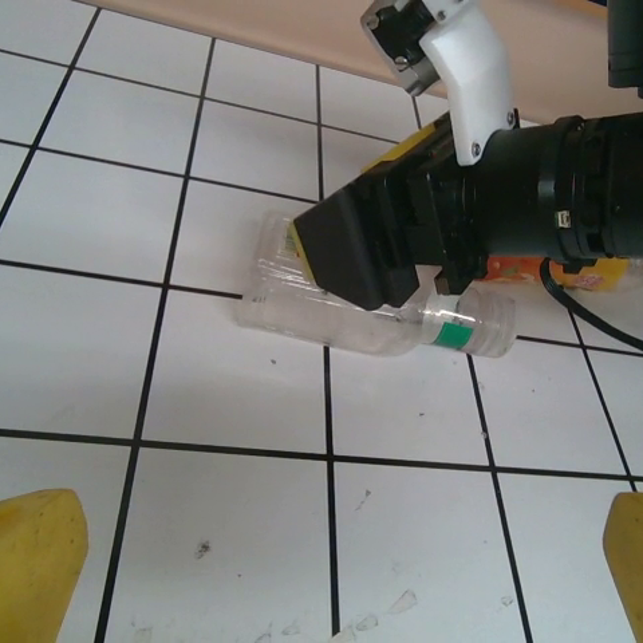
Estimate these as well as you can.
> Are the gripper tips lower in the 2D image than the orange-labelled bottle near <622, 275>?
yes
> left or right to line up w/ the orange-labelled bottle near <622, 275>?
right
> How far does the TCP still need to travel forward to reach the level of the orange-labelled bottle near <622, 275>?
roughly 30.5 cm
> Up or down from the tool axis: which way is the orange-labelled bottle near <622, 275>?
down
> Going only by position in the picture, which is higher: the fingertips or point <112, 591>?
the fingertips
